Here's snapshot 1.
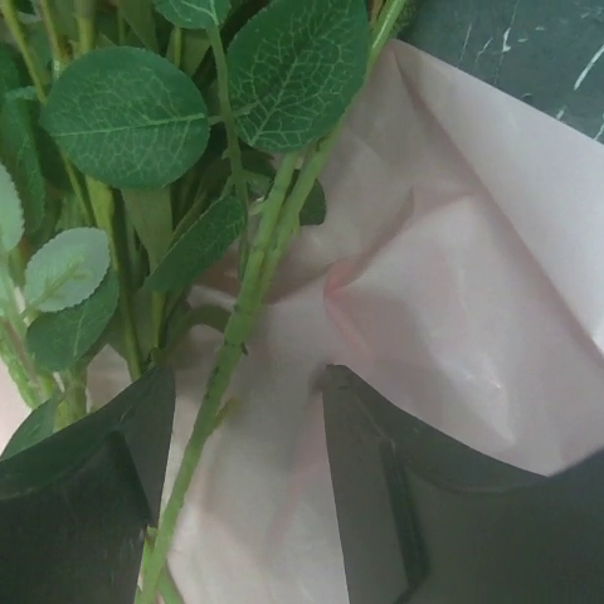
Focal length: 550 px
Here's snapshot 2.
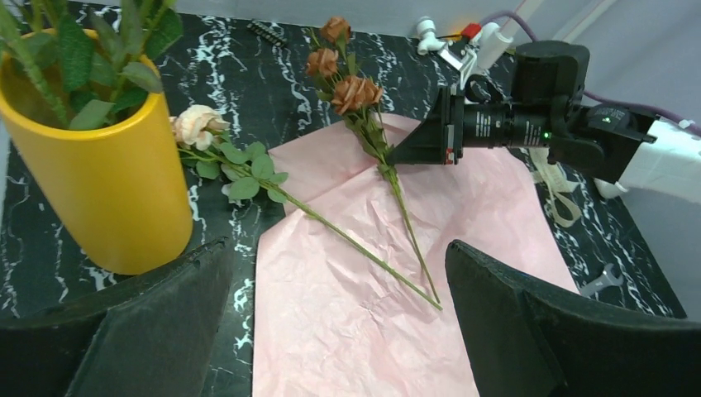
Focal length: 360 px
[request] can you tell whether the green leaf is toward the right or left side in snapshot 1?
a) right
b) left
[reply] b) left
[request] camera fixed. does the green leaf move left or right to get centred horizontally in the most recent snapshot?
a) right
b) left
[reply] a) right
